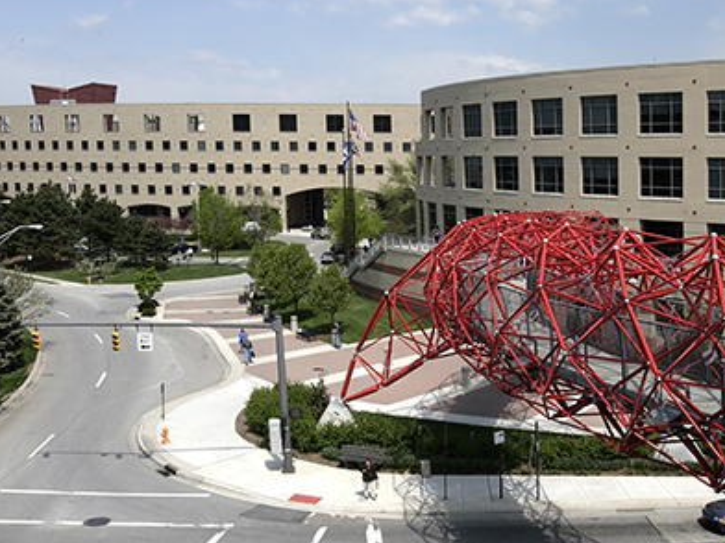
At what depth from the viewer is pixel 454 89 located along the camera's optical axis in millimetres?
59435

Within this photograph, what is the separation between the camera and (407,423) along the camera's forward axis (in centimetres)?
3350

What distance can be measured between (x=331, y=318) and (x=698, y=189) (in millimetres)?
22975

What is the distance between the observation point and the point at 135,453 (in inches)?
1395

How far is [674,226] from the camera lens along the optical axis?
47.4 metres

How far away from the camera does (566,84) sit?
50398mm

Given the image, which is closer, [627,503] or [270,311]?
[627,503]

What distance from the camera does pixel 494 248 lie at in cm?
2663

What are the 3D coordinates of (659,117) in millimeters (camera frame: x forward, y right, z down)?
(47020, 16229, -8465)

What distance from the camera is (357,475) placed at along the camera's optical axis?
3156cm

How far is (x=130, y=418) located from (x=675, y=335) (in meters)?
27.6

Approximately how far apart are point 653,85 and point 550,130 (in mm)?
7238

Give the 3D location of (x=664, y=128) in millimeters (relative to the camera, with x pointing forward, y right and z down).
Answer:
(46829, 16478, -7832)

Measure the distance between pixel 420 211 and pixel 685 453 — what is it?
4183 cm

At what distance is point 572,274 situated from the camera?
22.8m

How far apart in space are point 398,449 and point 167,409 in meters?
13.3

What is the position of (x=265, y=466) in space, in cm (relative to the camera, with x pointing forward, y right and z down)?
(3297, -361, 730)

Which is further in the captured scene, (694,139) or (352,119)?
(352,119)

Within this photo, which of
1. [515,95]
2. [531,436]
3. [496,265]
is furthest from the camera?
[515,95]

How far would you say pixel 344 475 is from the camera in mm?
31640

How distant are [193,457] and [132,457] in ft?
8.38

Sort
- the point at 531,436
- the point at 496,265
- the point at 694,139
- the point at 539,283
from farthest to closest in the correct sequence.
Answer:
1. the point at 694,139
2. the point at 531,436
3. the point at 496,265
4. the point at 539,283

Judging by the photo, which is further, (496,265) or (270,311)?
(270,311)
